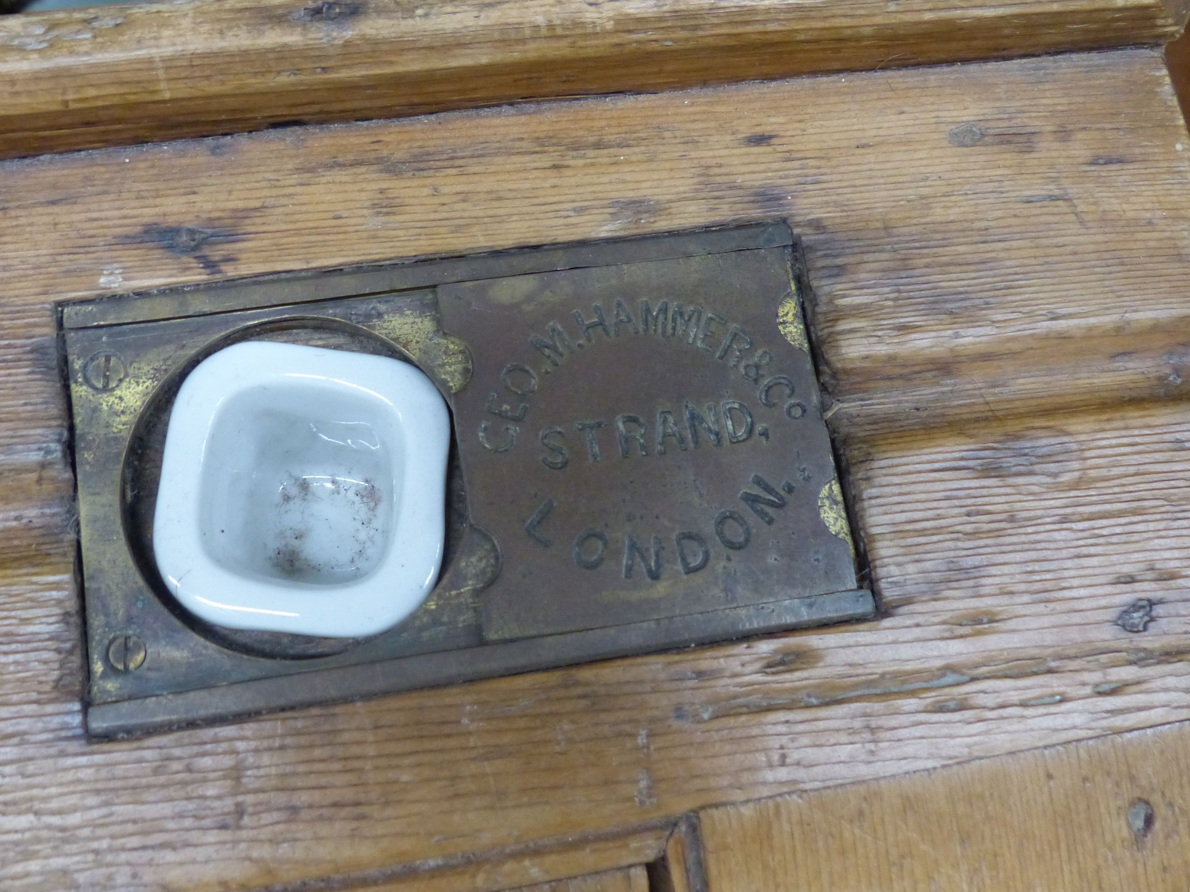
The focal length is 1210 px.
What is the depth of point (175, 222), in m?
0.186
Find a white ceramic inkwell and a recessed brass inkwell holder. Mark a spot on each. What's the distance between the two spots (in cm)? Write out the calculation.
White ceramic inkwell: at (302, 490), depth ≈ 19.6 cm
Recessed brass inkwell holder: at (543, 476), depth ≈ 17.8 cm
Offset across the image ≈ 3.9 cm
Depth offset = 19.6 - 17.8 = 1.8 cm
Straight-line distance = sqrt(offset across the image^2 + depth offset^2) = sqrt(3.9^2 + 1.8^2) = 4.3 cm
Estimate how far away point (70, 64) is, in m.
0.179
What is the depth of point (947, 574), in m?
0.179
